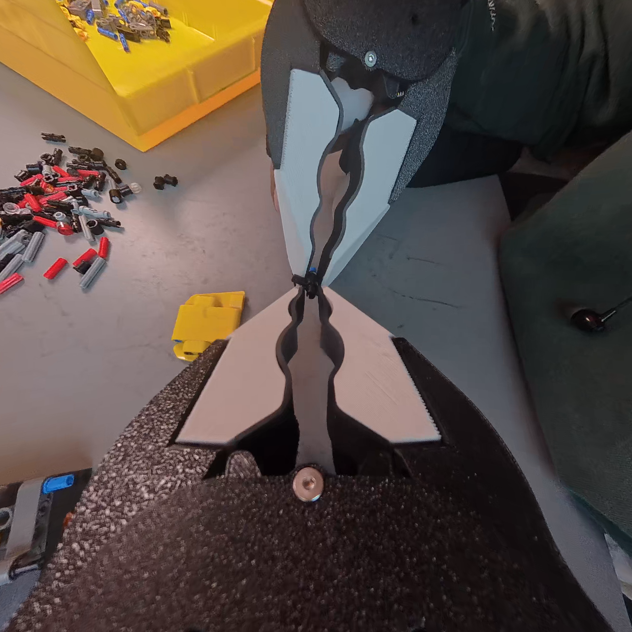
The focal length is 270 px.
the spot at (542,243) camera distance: 18.7 cm.
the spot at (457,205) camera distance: 25.0 cm.
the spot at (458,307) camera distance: 20.5 cm.
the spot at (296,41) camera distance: 11.3 cm.
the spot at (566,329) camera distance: 16.1 cm.
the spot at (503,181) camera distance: 27.2 cm.
